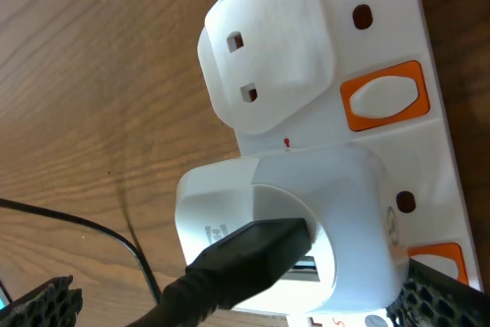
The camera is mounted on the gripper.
Estimate how far the adapter at (303, 198) sits to the left or right of the gripper tips. Round it.
Answer: 2 centimetres right.
Work out how far the adapter at (303, 198) is from the camera's viewpoint. Round it.
Answer: 8 centimetres.
Find the gripper-frame vertical offset from the pointing axis to the adapter at (303, 198). Round it.
Answer: 3 centimetres up.
